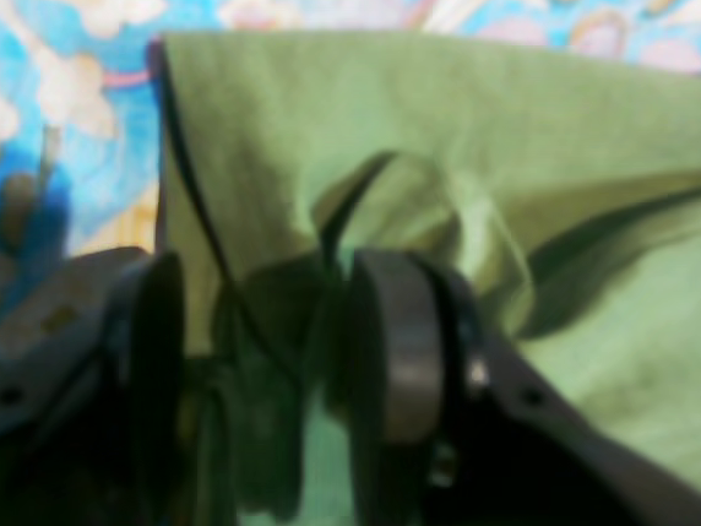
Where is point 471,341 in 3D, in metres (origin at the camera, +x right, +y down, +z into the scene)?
(0.016, 0.011, 0.089)

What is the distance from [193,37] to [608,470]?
0.100 meters

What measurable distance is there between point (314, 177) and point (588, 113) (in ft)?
0.193

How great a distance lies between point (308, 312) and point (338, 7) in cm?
5.9

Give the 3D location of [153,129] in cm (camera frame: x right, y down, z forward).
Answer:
(-3.8, -2.5, 12.7)

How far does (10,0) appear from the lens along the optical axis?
11.7 centimetres

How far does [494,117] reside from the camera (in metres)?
0.134

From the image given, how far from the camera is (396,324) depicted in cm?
8.8

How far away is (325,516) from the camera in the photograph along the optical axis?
5.19 inches

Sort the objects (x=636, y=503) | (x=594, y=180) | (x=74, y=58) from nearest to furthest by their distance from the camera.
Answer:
(x=636, y=503) < (x=74, y=58) < (x=594, y=180)

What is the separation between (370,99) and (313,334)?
4.4 centimetres

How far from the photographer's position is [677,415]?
0.487ft

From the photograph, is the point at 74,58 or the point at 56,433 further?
the point at 74,58

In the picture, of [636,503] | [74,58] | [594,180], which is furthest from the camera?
[594,180]

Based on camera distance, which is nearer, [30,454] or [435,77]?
[30,454]

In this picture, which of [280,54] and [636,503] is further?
[280,54]

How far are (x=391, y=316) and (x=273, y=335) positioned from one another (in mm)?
40

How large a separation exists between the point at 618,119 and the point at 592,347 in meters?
0.046

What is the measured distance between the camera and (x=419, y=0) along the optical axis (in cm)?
13.9

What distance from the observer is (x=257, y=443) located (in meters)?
0.125

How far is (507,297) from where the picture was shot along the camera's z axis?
0.134m

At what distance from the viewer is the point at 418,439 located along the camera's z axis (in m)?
0.085

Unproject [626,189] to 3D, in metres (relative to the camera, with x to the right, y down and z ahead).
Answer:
(0.057, -0.015, 0.147)
